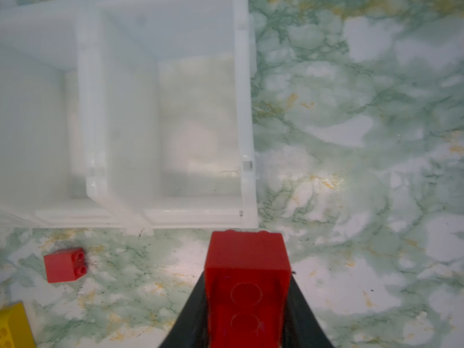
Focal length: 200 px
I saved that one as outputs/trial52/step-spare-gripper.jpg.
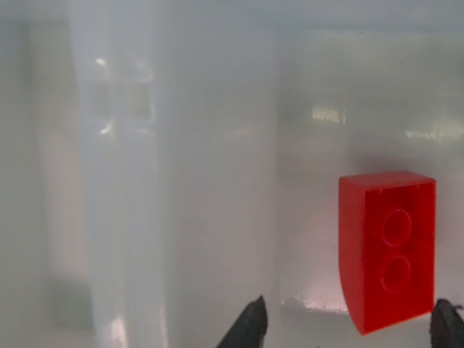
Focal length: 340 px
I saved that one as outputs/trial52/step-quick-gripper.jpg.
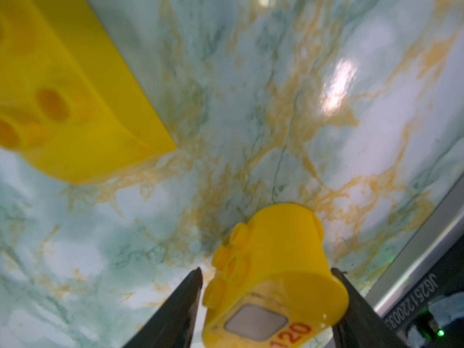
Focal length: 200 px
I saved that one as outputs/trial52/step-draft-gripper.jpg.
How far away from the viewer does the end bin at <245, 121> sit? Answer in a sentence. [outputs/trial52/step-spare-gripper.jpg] The end bin at <245, 121> lies at roughly 13.2 cm from the camera.
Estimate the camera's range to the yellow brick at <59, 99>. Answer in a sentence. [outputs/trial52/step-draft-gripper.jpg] Measured from the camera, the yellow brick at <59, 99> is 5.4 cm away.
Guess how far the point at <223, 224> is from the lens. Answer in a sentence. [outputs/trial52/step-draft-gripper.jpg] The distance from the camera to the point at <223, 224> is 9.3 cm.
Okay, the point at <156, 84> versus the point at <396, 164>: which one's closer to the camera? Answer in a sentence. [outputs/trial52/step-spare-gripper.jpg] Weighing the point at <156, 84> against the point at <396, 164> for camera distance, the nearer is the point at <396, 164>.
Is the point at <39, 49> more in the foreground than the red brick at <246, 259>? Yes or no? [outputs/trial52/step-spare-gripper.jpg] No.
